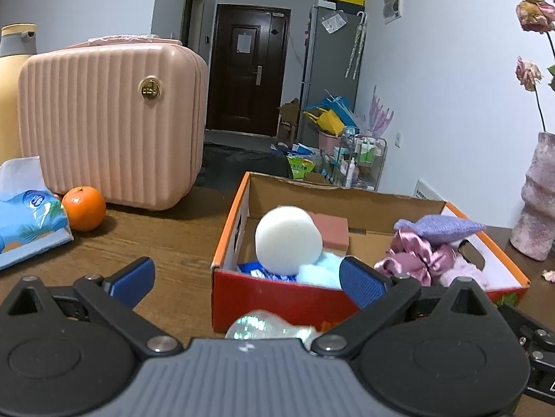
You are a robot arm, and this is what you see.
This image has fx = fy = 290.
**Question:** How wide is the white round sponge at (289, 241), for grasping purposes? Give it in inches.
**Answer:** Around 2.4 in, I'd say.

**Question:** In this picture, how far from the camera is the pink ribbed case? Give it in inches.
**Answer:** It's roughly 13.8 in from the lens.

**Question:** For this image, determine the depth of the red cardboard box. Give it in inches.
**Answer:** Roughly 16.1 in.

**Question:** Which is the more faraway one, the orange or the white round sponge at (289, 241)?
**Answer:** The orange is deeper.

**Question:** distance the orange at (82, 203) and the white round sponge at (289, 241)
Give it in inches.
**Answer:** Best guess: 10.1 in.

